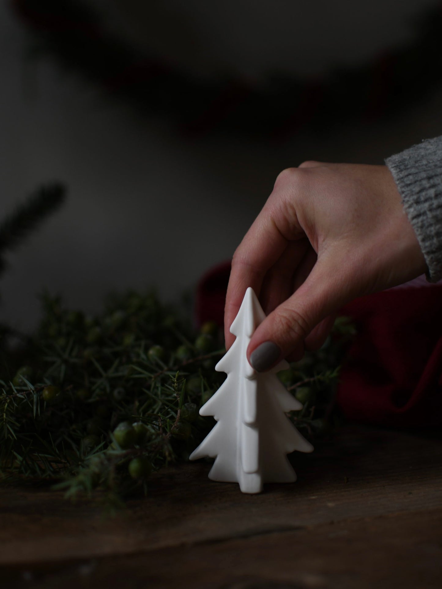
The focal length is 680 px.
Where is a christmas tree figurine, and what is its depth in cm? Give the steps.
Location: (250, 414)
Edge pixels: (246, 291), (253, 492)
Size in pixels = sqrt((253 - 246)^2 + (492 - 291)^2) = 201 px
Actual size: about 9.8 cm
Distance from the camera = focal length * actual size / size in pixels = 680 * 9.8 / 201 = 33.2 cm
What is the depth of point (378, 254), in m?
0.331
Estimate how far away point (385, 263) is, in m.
0.332
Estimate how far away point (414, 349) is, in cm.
40.2
